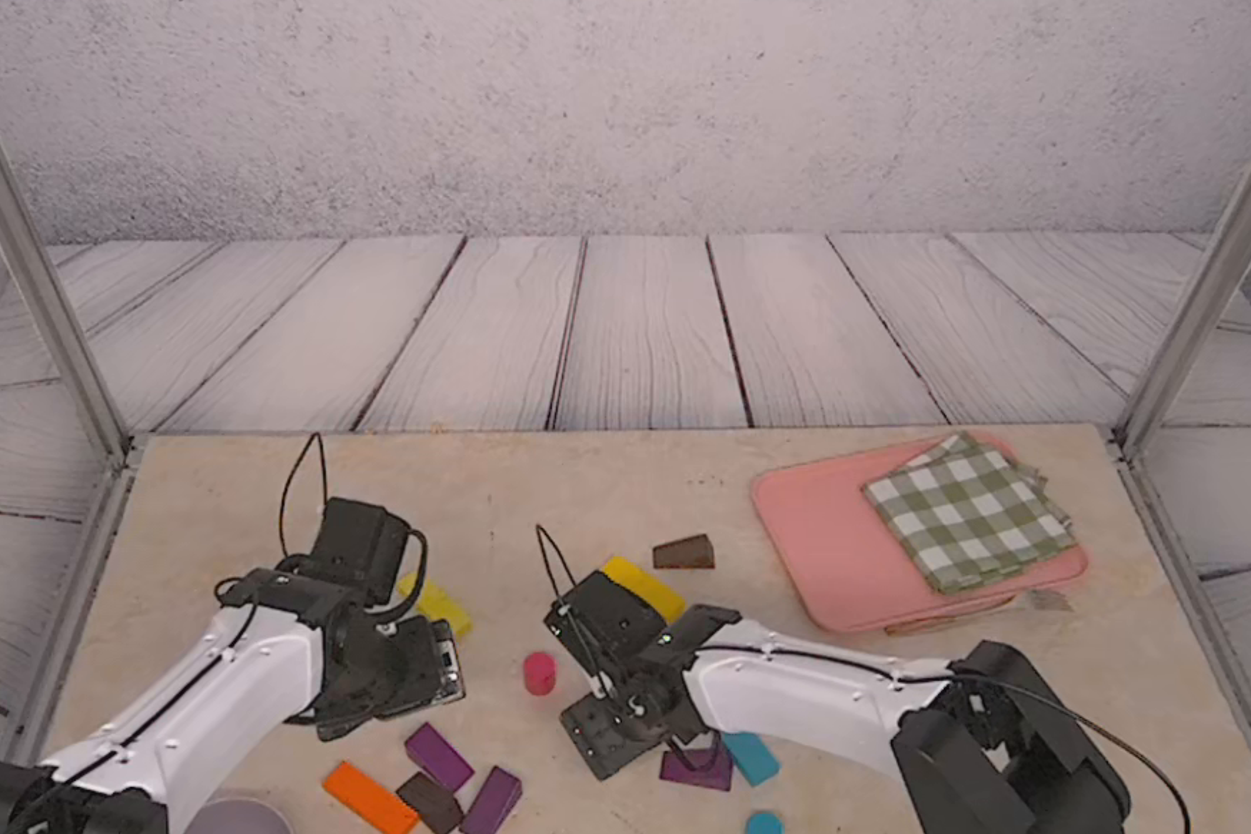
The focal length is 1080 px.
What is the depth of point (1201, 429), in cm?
115.8
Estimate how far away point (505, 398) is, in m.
1.235
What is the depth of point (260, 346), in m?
1.182
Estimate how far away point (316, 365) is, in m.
1.204
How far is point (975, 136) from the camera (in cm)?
100.4
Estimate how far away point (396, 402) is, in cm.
124.3
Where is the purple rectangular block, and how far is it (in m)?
(496, 801), 0.936 m
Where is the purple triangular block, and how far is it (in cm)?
(433, 754), 97.3 cm
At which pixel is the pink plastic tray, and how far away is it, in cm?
(904, 538), 112.5 cm
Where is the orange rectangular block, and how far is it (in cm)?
(348, 783), 96.0 cm
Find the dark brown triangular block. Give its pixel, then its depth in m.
(695, 554), 1.123 m
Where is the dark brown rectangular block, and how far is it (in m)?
(435, 808), 0.932 m
